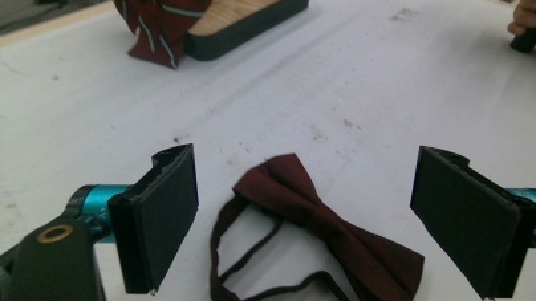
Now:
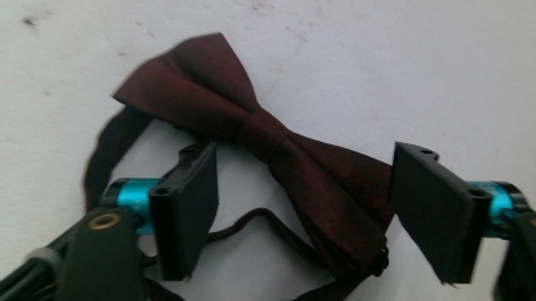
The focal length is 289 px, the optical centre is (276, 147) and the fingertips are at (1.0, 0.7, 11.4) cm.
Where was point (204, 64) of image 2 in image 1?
[287, 173]
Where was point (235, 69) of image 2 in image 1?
[304, 177]
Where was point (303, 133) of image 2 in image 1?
[351, 222]
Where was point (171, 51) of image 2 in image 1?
[264, 163]
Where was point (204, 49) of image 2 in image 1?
[285, 163]
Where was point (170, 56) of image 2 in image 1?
[264, 166]
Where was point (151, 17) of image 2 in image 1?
[249, 140]
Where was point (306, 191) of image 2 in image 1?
[355, 259]
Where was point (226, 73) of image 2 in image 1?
[299, 179]
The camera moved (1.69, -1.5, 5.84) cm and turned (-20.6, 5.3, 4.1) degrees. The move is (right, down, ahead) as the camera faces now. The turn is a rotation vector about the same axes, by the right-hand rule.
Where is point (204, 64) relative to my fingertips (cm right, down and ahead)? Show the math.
Match in image 1: (287, 173)
Lens distortion: small
With the camera's turn undone = (287, 173) rotated by (20.6, -5.3, -4.1) degrees = (258, 67)
Shift in x = 258 - 204 = 54 px
Pixels from centre = 258 - 276 = -18 px
Depth = (focal length × move right - pixels from centre × move ahead) / shift = (289 × 1.69 - (-18) × 5.84) / 54 = (488.41 - (-105.12)) / 54 = 593.53 / 54 = 11.0 cm
Right of the camera = (x - centre x) × depth / focal length = (204 - 276) × 11.0 / 289 = -2.7 cm
Down from the camera = (y - centre y) × depth / focal length = (64 - 147) × 11.0 / 289 = -3.2 cm
From the fingertips = (right, down, depth) - fingertips = (-2.7, -3.2, 11.0) - (1.0, 0.7, 11.4) = (-3.7, -3.9, -0.4) cm
Between the fingers? no
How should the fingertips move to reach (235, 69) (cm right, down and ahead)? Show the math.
Match in image 1: (304, 177)
Lens distortion: small
With the camera's turn undone = (304, 177) rotated by (20.6, -5.3, -4.1) degrees = (276, 70)
Shift in x = 276 - 235 = 41 px
Pixels from centre = 276 - 276 = 0 px
Depth = (focal length × move right - pixels from centre × move ahead) / shift = (289 × 1.69 - 0 × 5.84) / 41 = (488.41 - 0) / 41 = 488.41 / 41 = 11.9 cm
Right of the camera = (x - centre x) × depth / focal length = (235 - 276) × 11.9 / 289 = -1.7 cm
Down from the camera = (y - centre y) × depth / focal length = (69 - 147) × 11.9 / 289 = -3.2 cm
From the fingertips = (right, down, depth) - fingertips = (-1.7, -3.2, 11.9) - (1.0, 0.7, 11.4) = (-2.7, -3.9, 0.5) cm
Between the fingers? no
